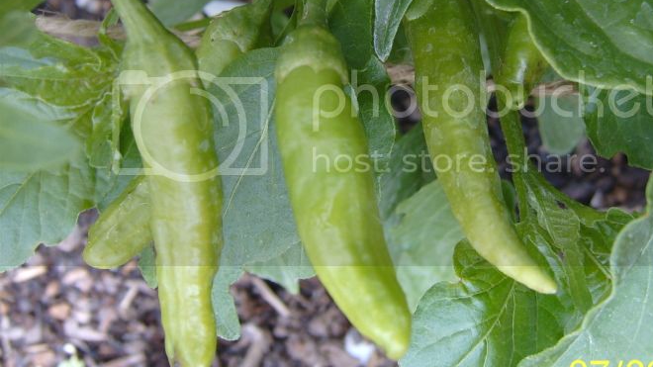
The 3D distance between the green calyx at (312, 52) and the green leaf at (250, 185) comes to 4.6 cm.
Along the optical axis, the green leaf at (250, 185) is offset behind the long curved pepper at (170, 153) by 4.0 cm.
The distance between the lens and the green calyx at (312, 52) is 26.0 cm.
The camera is separated from the point at (131, 227) by 28.2 cm.
From the viewpoint of this photo, the point at (361, 75) is 29.3 cm away.
The distance from the camera to the point at (362, 7) is 29.7 cm.
The point at (59, 73) has a depth from the camera of 30.7 cm.
